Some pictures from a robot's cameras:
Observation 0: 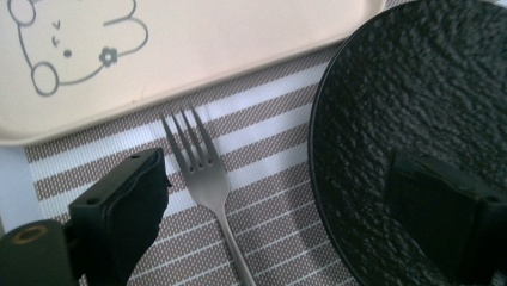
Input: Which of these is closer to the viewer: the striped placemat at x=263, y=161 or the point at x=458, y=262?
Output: point at x=458, y=262
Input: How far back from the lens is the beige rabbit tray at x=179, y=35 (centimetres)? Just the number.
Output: 16.6
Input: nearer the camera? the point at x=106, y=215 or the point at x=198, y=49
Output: point at x=106, y=215
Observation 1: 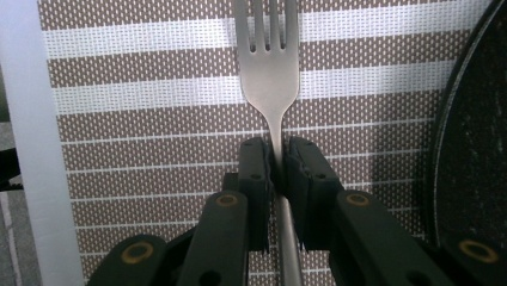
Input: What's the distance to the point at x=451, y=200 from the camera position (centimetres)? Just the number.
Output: 9.3
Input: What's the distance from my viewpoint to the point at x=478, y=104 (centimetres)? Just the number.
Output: 8.9
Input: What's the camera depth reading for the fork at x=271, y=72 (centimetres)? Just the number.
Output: 10.4
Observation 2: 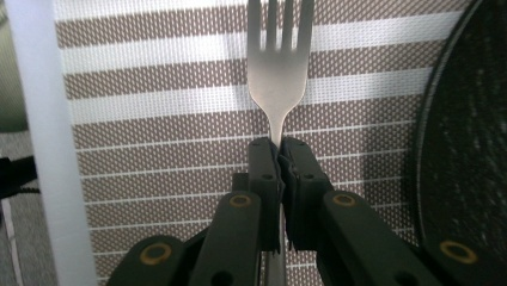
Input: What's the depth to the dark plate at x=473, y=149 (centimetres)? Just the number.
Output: 10.4
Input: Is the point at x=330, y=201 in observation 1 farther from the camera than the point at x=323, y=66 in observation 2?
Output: no
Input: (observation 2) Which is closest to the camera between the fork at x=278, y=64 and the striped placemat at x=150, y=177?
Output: fork
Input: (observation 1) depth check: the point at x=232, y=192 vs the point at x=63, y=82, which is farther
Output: point at x=63, y=82
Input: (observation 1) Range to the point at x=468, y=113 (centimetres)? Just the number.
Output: 8.8
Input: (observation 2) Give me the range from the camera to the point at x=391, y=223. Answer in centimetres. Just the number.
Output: 12.4
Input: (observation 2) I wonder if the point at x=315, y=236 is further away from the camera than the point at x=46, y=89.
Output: no
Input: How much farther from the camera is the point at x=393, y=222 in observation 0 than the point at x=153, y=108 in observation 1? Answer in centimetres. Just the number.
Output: 4.5
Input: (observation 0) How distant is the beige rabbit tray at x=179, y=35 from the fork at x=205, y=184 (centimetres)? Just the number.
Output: 9.7
